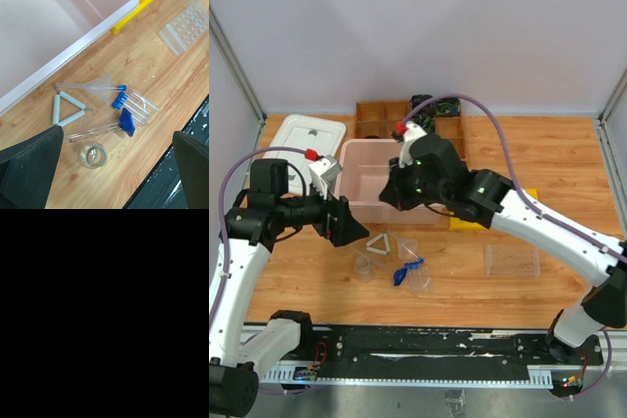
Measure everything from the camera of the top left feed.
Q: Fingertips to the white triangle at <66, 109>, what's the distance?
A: About 9.3 in from the white triangle at <66, 109>.
